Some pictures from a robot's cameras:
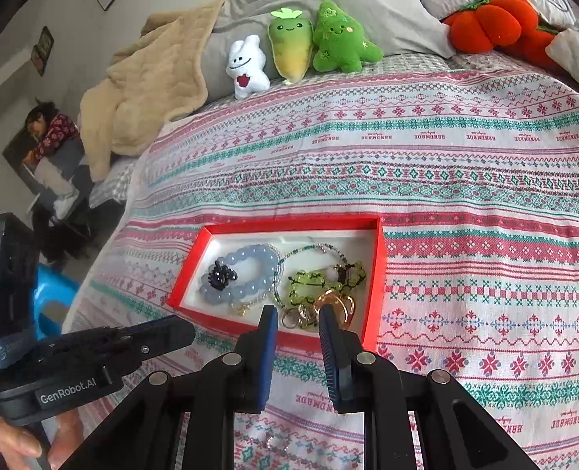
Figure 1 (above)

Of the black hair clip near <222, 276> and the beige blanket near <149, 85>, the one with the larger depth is the beige blanket.
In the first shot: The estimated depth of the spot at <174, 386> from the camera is 64 mm.
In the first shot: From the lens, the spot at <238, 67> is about 530 mm away.
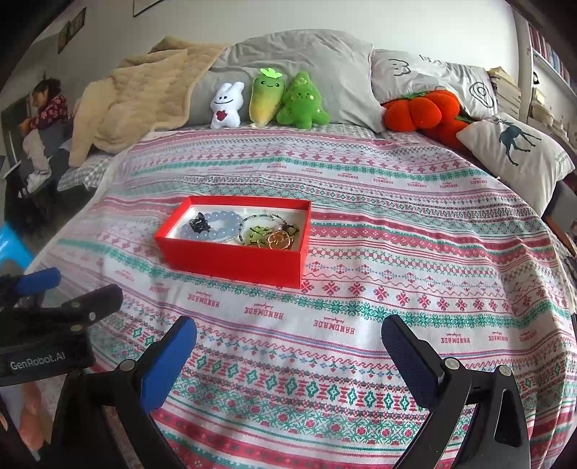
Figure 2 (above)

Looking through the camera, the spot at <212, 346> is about 197 mm away.
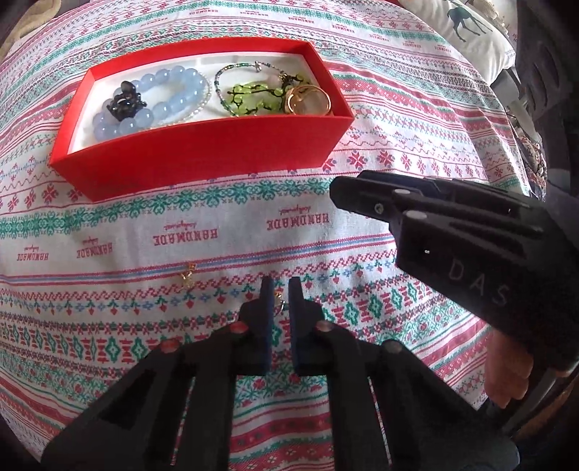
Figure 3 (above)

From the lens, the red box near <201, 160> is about 117 mm away.
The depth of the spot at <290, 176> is 153 mm.
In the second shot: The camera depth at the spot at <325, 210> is 326 mm.
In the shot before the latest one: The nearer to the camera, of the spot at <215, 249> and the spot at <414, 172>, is the spot at <215, 249>.
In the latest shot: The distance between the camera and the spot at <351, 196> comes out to 109 mm.
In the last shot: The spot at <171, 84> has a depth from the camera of 114 mm.
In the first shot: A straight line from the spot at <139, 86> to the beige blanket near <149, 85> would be 73 mm long.
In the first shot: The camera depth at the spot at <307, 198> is 265 mm.
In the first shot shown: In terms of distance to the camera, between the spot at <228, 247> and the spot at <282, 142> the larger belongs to the spot at <282, 142>.
